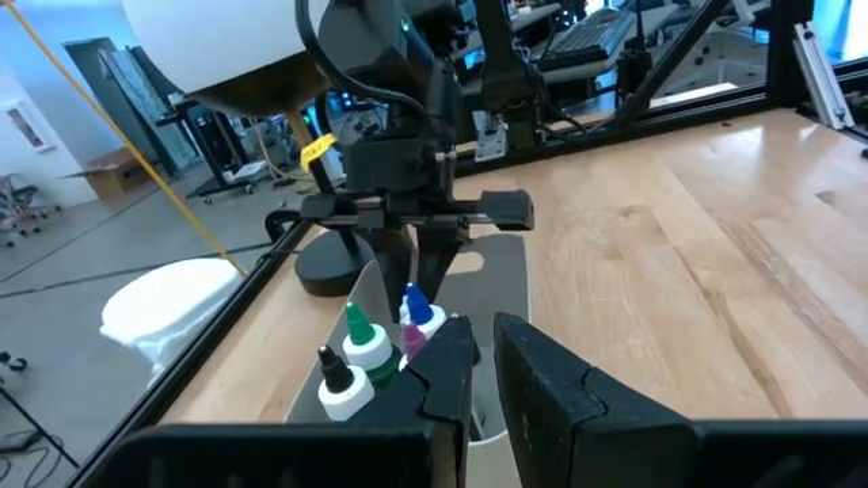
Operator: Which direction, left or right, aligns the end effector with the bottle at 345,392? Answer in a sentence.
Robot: With respect to the fingers, the bottle at 345,392 is located on the left.
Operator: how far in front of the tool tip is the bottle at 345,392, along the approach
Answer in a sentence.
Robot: Along the gripper's pointing direction, the bottle at 345,392 lies ahead of the fingertips by 4 inches.
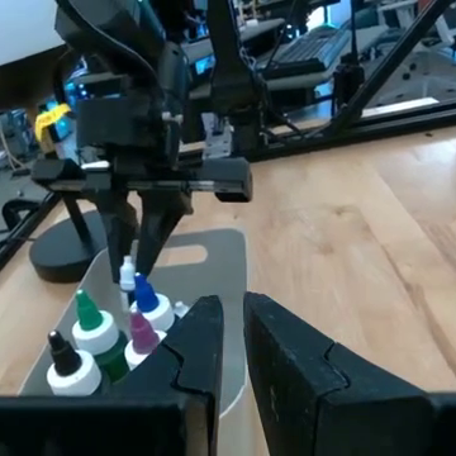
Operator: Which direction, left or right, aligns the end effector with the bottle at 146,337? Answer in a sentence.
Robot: With respect to the fingers, the bottle at 146,337 is located on the left.
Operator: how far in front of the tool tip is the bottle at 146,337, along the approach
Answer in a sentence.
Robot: Along the gripper's pointing direction, the bottle at 146,337 lies ahead of the fingertips by 4 inches.
